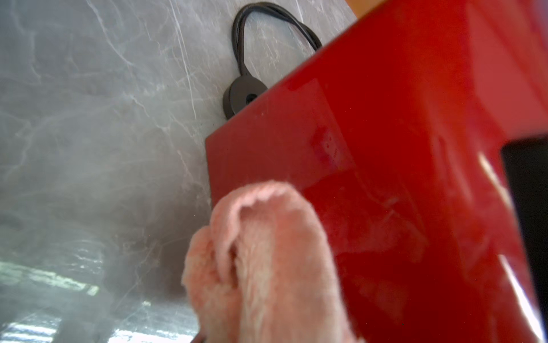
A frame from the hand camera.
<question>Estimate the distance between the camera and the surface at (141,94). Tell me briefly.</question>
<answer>Depth: 6.7 inches.</answer>
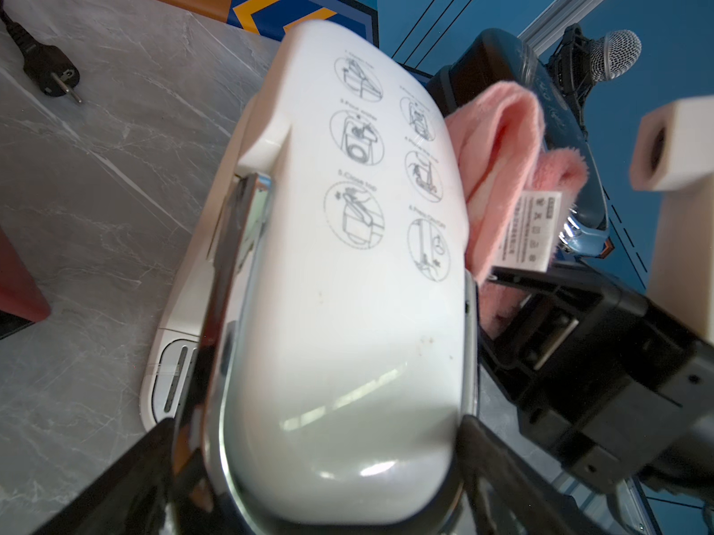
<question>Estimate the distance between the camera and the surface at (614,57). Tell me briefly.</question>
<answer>Depth: 15.7 inches.</answer>
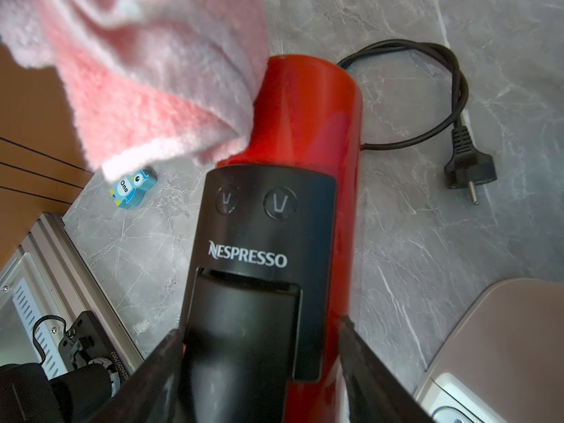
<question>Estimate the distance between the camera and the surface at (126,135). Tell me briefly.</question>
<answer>Depth: 2.4 inches.</answer>
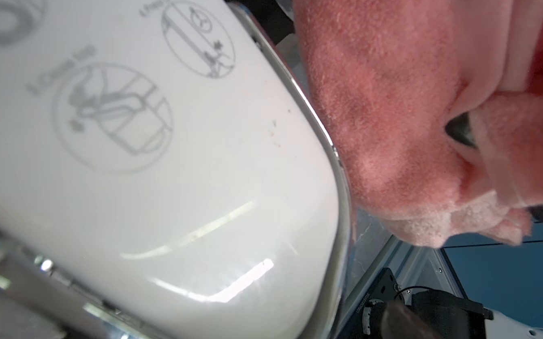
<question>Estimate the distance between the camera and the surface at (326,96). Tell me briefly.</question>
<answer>Depth: 4.7 inches.</answer>
